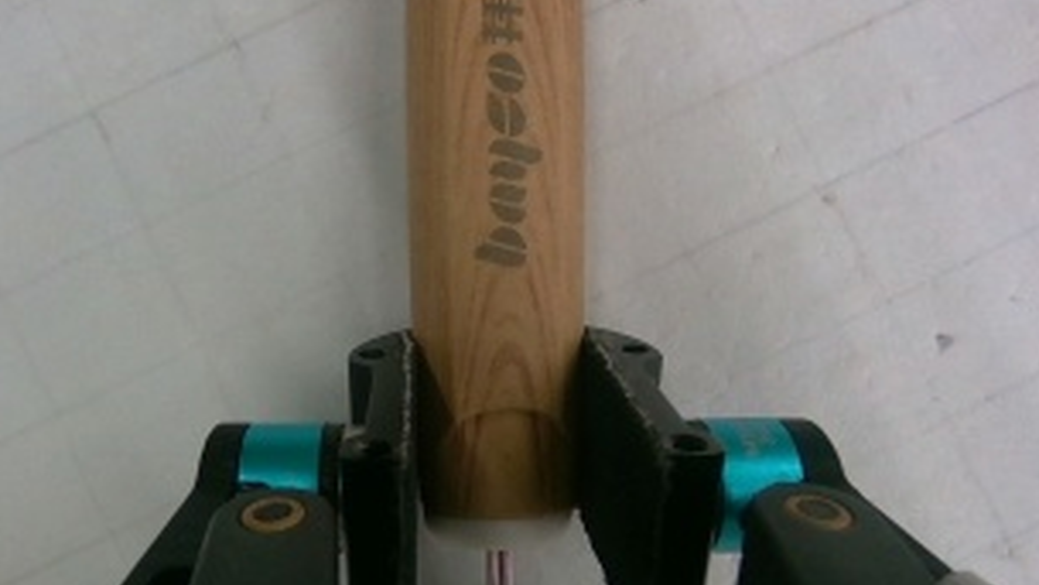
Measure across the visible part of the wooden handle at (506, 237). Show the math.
Real size: about 2.0 cm
Edge pixels: (411, 237), (582, 237)
Size in pixels = 582 - 411 = 171 px
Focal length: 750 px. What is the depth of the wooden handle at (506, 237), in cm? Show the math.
Depth = focal length * real size / size in pixels = 750 * 2.0 / 171 = 8.8 cm
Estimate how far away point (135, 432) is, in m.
0.110
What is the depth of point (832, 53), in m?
0.111
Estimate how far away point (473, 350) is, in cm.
8.3
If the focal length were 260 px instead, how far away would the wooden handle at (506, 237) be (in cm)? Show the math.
Depth = focal length * real size / size in pixels = 260 * 2.0 / 171 = 3.0 cm
